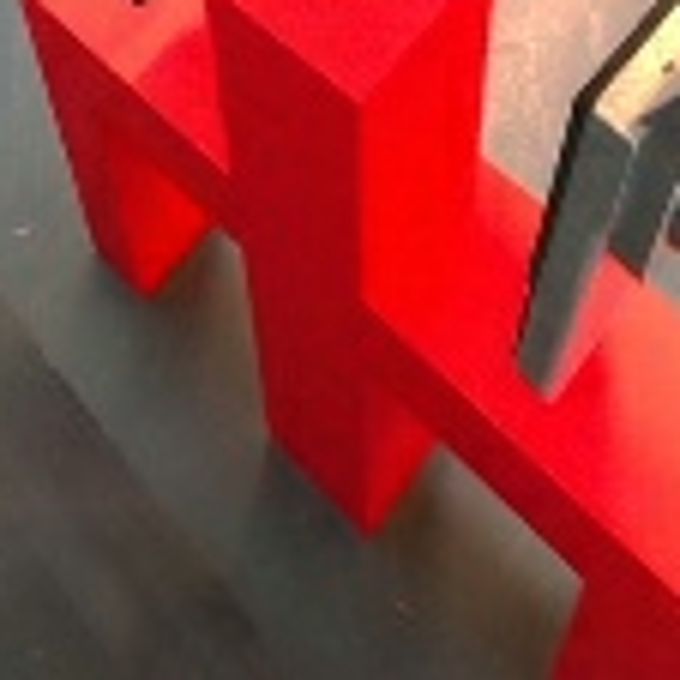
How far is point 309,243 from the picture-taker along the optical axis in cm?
15.1

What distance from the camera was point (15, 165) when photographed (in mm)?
253

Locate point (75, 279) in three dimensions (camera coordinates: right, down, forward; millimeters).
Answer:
(-67, -12, 236)

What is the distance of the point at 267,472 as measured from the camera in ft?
0.70

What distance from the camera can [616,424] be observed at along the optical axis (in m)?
0.14

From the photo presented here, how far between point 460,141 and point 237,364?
0.09 metres

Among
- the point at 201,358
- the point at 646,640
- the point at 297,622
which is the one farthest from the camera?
the point at 201,358

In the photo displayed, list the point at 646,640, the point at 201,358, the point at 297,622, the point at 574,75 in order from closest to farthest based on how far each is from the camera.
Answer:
the point at 646,640 → the point at 297,622 → the point at 201,358 → the point at 574,75

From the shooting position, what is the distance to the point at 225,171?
0.16m

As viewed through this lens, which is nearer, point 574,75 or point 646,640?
point 646,640

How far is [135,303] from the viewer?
23.2 centimetres

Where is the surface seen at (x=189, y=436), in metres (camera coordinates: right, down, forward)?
(-0.035, 0.017, 0.216)

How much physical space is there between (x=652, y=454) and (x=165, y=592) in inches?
3.57

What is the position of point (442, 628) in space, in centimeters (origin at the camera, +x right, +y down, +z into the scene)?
(2.1, 4.4, 19.6)

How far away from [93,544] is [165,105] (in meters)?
0.06

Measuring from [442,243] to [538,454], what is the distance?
0.102 ft

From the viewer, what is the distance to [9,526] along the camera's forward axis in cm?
16.4

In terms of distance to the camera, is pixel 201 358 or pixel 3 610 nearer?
pixel 3 610

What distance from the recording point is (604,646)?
150mm

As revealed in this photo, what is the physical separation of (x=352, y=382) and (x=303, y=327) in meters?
0.01

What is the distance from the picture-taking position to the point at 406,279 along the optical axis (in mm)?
151

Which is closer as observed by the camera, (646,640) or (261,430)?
(646,640)

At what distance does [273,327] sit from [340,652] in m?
0.05
